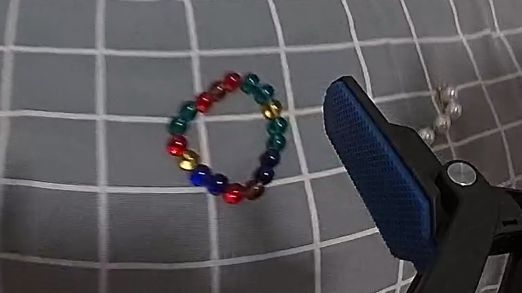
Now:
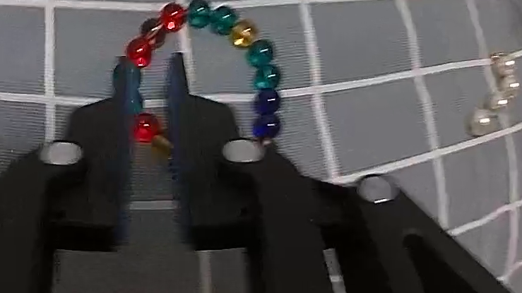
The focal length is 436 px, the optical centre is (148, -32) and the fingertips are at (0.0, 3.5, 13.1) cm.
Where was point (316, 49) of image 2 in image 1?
[290, 86]
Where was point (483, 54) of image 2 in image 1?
[429, 87]
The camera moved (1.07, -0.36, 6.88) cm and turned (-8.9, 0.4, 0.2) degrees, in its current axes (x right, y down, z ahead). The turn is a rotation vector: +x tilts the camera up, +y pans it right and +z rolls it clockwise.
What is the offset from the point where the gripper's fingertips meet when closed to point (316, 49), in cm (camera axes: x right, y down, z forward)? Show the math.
Match in image 1: (290, 86)
Lens distortion: too large to triangulate
Depth ≈ 15.8 cm
Right of the camera ≈ 6.5 cm
Down from the camera ≈ 3.2 cm
Offset = (right, down, depth) − fingertips = (6.5, 3.2, 15.8) − (0.0, 3.5, 13.1) = (6.5, -0.3, 2.7) cm
If I closed now, would that point be between the fingertips? no
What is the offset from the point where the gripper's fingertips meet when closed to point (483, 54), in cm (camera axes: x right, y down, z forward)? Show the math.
Match in image 1: (429, 87)
Lens distortion: too large to triangulate
Depth ≈ 16.0 cm
Right of the camera ≈ 16.1 cm
Down from the camera ≈ 4.2 cm
Offset = (right, down, depth) − fingertips = (16.1, 4.2, 16.0) − (0.0, 3.5, 13.1) = (16.1, 0.7, 2.9) cm
If I closed now, would that point be between the fingertips? no
